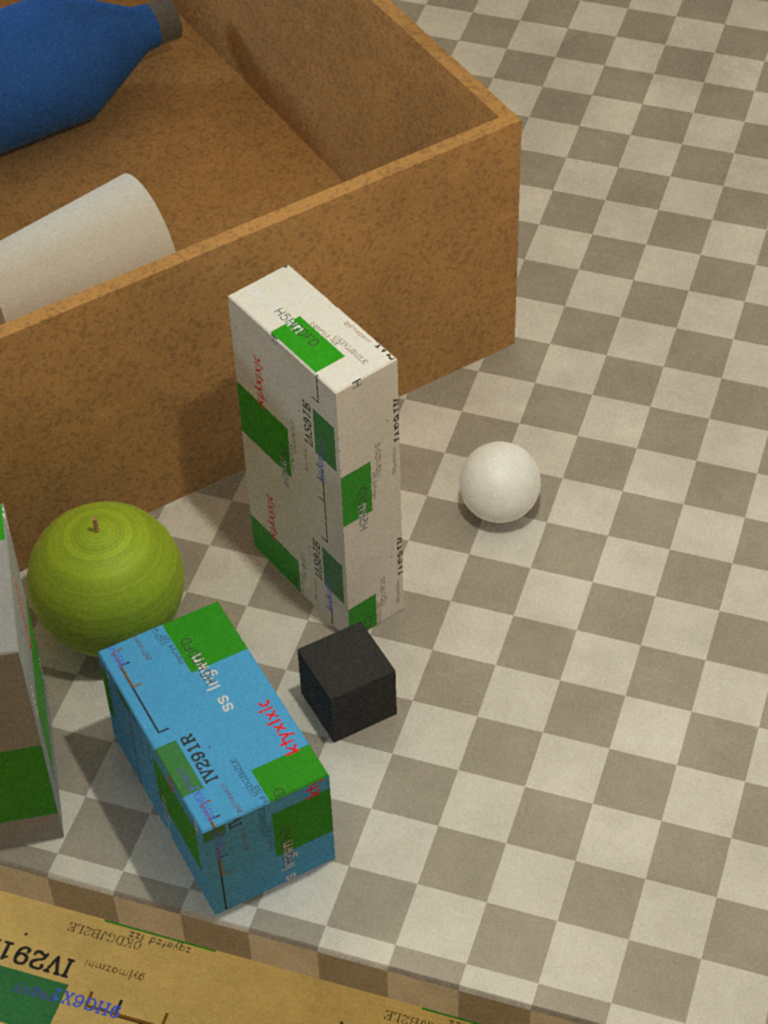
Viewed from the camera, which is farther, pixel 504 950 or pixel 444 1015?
pixel 444 1015

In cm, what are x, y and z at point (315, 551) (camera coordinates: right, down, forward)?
(-3.6, 2.1, 111.2)

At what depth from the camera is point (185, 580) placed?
45.97 inches

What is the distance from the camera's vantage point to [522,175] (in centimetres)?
139.5

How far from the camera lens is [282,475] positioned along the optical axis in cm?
109.8

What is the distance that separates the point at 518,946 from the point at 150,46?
0.709 m

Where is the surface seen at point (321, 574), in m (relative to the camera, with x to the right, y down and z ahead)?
(-0.033, 0.033, 1.121)

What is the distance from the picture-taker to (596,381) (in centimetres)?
126.5

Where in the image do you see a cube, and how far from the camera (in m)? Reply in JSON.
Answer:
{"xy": [347, 681], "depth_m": 1.071}

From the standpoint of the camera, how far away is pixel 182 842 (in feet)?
3.380

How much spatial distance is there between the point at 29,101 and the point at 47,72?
22 millimetres

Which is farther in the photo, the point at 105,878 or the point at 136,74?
the point at 136,74

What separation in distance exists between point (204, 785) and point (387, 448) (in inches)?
7.55

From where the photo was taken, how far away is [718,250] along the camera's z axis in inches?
52.79

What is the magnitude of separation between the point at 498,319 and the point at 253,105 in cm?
29.3

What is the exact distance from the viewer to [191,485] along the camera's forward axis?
1207 mm

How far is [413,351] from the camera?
1239 millimetres

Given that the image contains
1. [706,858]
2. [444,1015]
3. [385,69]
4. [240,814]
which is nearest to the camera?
[240,814]
